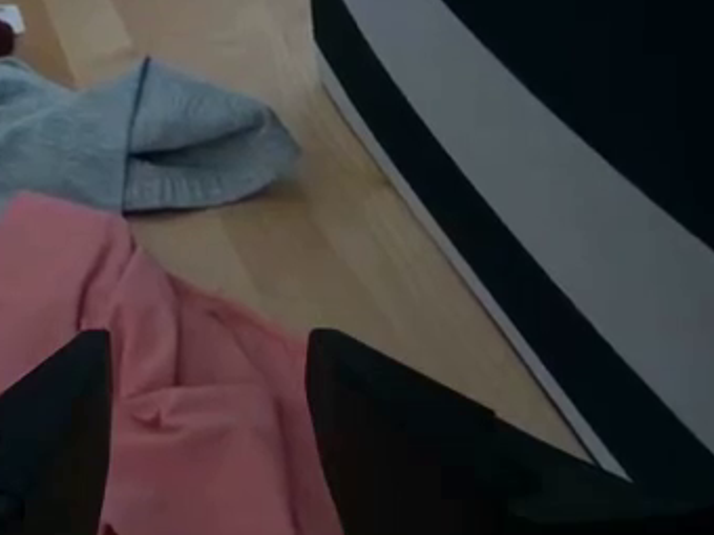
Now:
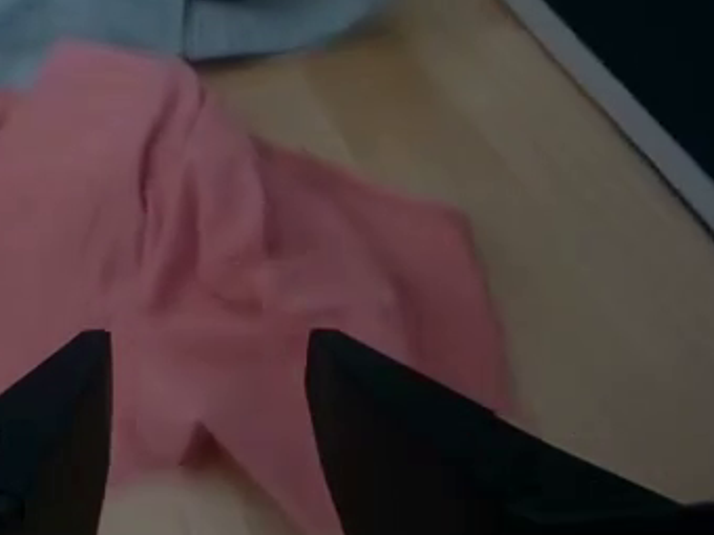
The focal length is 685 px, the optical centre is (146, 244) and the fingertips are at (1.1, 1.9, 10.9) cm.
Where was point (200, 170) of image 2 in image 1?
[127, 307]
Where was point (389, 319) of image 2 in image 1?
[268, 439]
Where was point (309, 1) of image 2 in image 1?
[226, 168]
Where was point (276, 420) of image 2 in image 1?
[173, 521]
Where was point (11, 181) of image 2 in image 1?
out of view
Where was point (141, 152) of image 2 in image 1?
[80, 289]
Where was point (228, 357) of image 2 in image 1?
[138, 467]
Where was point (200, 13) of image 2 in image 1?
[138, 173]
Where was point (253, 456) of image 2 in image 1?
out of view
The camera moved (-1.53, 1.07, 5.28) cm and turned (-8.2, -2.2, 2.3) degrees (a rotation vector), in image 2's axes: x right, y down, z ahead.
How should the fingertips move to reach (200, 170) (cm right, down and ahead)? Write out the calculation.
Same point in image 1: (127, 307)
Lens distortion: small
With the camera's turn undone = (127, 307) rotated by (8.2, 2.2, -2.3) degrees = (154, 209)
Parallax in x = 154 - 200 = -46 px
Pixels from centre = 154 - 146 = 8 px
Depth = (focal length * move right - pixels from centre * move ahead) / parallax = (685 * (-1.53) - 8 * 5.28) / (-46) = (-1048.05 - 42.24) / (-46) = -1090.29 / (-46) = 23.7 cm
Right of the camera = (x - centre x) * depth / focal length = (200 - 146) * 23.7 / 685 = 1.9 cm
Down from the camera = (y - centre y) * depth / focal length = (170 - 244) * 23.7 / 685 = -2.6 cm
From the fingertips = (right, down, depth) - fingertips = (1.9, -2.6, 23.7) - (1.1, 1.9, 10.9) = (0.8, -4.5, 12.8) cm
If I closed now, would that point be between the fingertips? no
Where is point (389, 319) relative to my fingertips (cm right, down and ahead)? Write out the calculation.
Same point in image 1: (268, 439)
Lens distortion: small
With the camera's turn undone = (268, 439) rotated by (8.2, 2.2, -2.3) degrees = (297, 332)
Parallax in x = 297 - 389 = -92 px
Pixels from centre = 297 - 146 = 151 px
Depth = (focal length * move right - pixels from centre * move ahead) / parallax = (685 * (-1.53) - 151 * 5.28) / (-92) = (-1048.05 - 797.28) / (-92) = -1845.33 / (-92) = 20.1 cm
Right of the camera = (x - centre x) * depth / focal length = (389 - 146) * 20.1 / 685 = 7.1 cm
Down from the camera = (y - centre y) * depth / focal length = (319 - 244) * 20.1 / 685 = 2.2 cm
From the fingertips = (right, down, depth) - fingertips = (7.1, 2.2, 20.1) - (1.1, 1.9, 10.9) = (6.0, 0.3, 9.2) cm
If I closed now, would that point be between the fingertips? no
